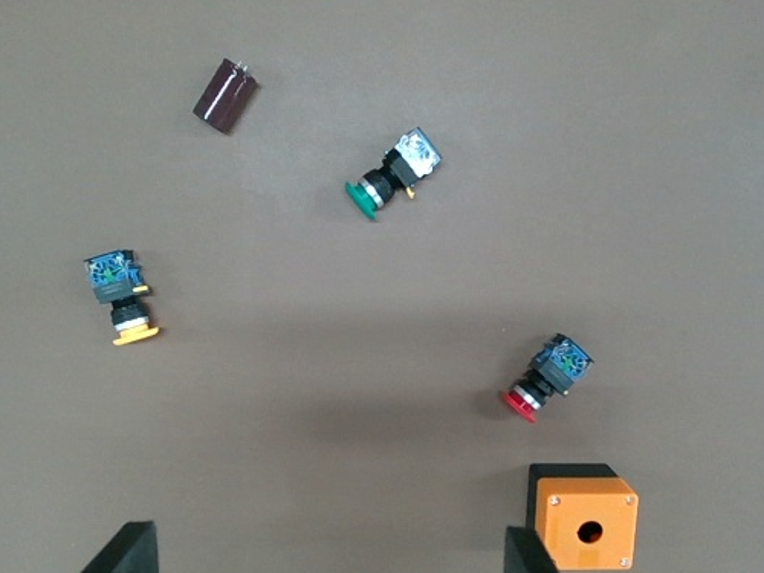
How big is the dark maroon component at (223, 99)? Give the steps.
Actual size ≈ 5.3 cm
Endpoints: (209, 124), (244, 67)
Apparent size = √((244 - 209)² + (124 - 67)²) = 67 px
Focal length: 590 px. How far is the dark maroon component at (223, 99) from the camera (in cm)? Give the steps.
Depth = focal length · actual size / apparent size = 590 · 5.3 / 67 = 46.7 cm
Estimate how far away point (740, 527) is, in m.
0.566
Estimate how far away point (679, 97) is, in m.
0.495
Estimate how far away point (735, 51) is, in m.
0.488
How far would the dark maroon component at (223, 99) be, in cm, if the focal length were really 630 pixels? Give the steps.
Depth = focal length · actual size / apparent size = 630 · 5.3 / 67 = 49.8 cm
